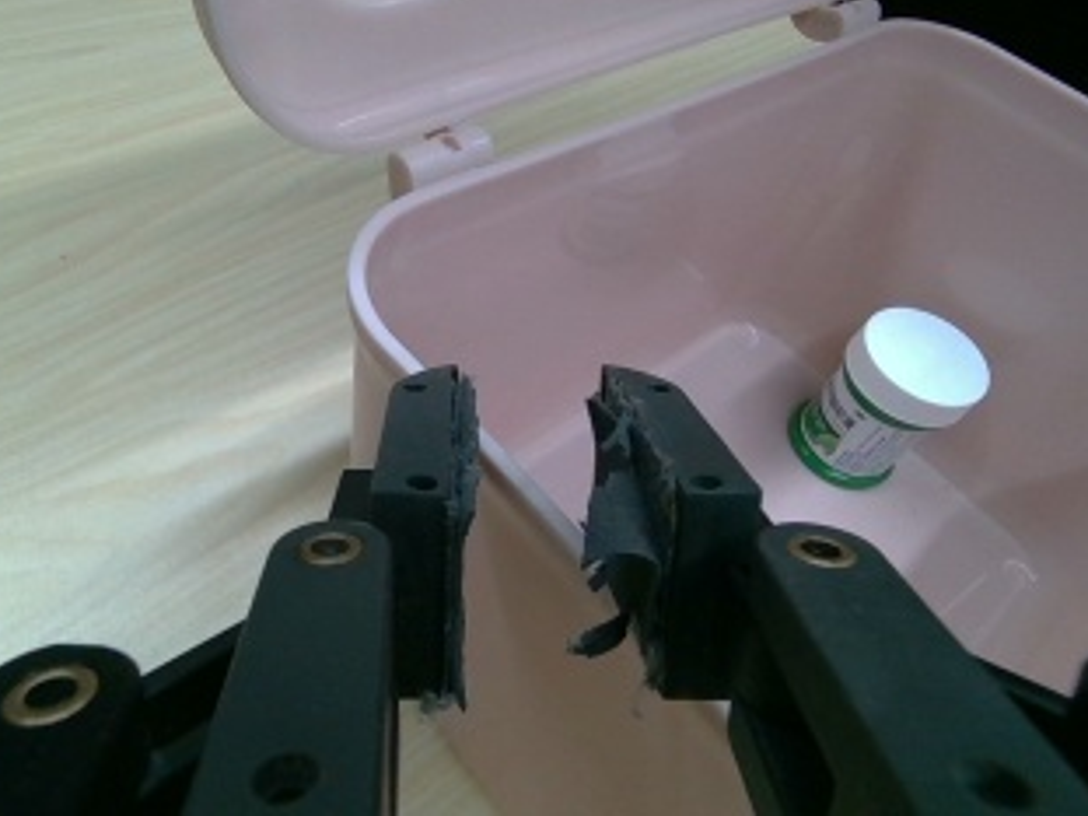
(1) Putting the white cap @ (914, 365) and the lid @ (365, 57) in a lunchbox without changing their sideways order in the image, on which side does the lid end up: left or right?
(1) left
(2) right
Solution: 1
(2) Mirror the photo across its vertical centre line. From the lid, which way is the white cap @ (914, 365) now, left or right?
(1) right
(2) left
Solution: 2
(3) Suppose the picture is drawn on a screen starting at its top row. Which shows up first, the lid or the white cap @ (914, 365)?
(1) the white cap
(2) the lid
Solution: 2
